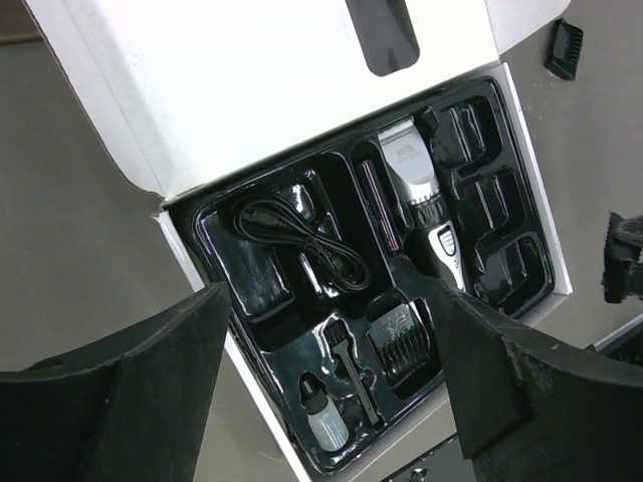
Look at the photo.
Q1. In this wrist-cam shot, is the black-and-silver clipper seen at (432,246) on the left or the right side of the fingers?
A1. Right

Q2. How much more forward travel do the fingers need to be level with the small brush seen at (336,333) (cm)? No need to be exact.
A2. 4 cm

Q3. Tool tip moves 5 cm along its heading. Still short of the black-and-silver clipper seen at (432,246) afterwards? Answer yes or no.
A3. Yes

